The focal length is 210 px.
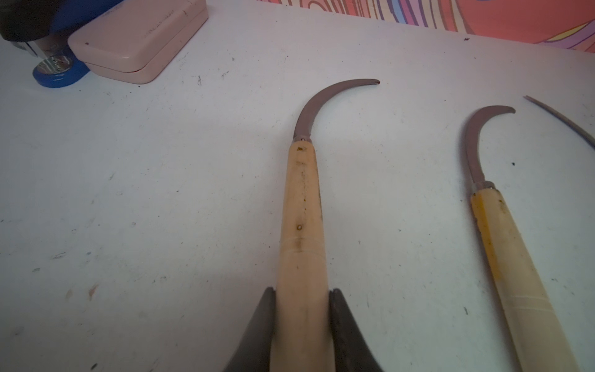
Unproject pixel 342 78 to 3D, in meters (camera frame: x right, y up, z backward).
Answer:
(0.054, 0.120, -0.257)

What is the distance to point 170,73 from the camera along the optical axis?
230 millimetres

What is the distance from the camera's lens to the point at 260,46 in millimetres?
274

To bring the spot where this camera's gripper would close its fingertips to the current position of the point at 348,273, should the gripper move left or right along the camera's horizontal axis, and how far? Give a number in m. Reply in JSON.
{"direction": "right", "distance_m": 0.035}

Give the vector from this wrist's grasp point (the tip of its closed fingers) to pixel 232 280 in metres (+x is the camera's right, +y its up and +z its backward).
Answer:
(-0.043, -0.009, -0.041)

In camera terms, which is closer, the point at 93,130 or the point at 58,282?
the point at 58,282

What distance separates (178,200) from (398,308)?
17.2 cm

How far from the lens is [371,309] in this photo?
0.446 feet

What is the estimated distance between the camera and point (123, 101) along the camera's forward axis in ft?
0.665

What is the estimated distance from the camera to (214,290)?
0.133 m

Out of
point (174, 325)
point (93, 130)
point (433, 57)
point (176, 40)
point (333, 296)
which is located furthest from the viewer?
point (433, 57)

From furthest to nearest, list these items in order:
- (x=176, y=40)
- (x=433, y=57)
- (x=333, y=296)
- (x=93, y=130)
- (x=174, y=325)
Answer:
(x=433, y=57) → (x=176, y=40) → (x=93, y=130) → (x=174, y=325) → (x=333, y=296)

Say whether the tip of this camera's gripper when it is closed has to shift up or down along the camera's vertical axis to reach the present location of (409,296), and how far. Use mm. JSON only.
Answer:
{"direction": "down", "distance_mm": 22}

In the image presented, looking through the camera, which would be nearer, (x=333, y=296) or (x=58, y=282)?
(x=333, y=296)

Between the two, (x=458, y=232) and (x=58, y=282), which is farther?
(x=458, y=232)

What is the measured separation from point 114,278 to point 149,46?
0.663ft

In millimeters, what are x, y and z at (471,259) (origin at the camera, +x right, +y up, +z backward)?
(133, -55, -160)

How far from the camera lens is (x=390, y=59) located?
0.956ft

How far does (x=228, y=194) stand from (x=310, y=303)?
0.110 meters

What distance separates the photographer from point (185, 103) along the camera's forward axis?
0.210 meters

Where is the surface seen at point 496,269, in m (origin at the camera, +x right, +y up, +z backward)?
(0.140, -0.058, -0.147)

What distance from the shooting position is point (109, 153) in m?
0.173

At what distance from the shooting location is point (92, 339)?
4.54 inches

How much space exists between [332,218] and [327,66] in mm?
196

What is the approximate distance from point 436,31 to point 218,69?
367mm

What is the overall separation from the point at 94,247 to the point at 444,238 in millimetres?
252

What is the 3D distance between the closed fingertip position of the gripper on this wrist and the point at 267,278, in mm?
50
